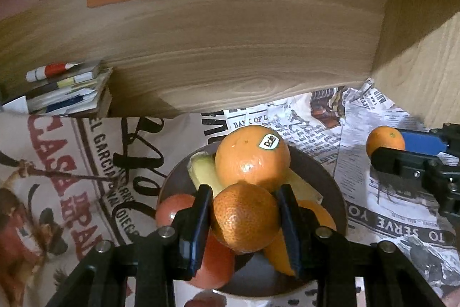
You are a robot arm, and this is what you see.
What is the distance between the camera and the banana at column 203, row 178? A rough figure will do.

21 cm.

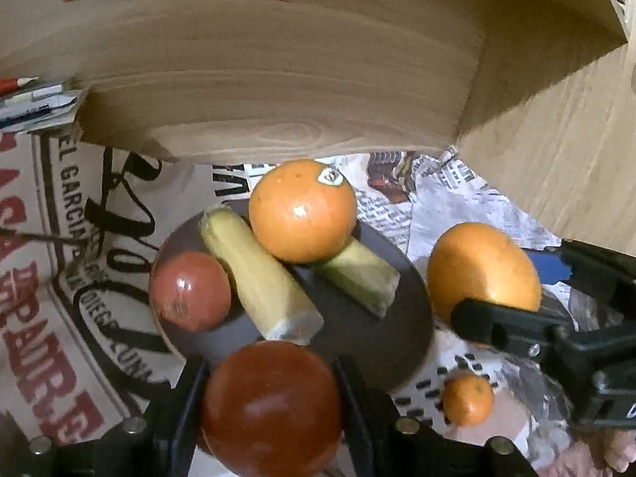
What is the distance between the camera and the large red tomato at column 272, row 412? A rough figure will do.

9 cm.

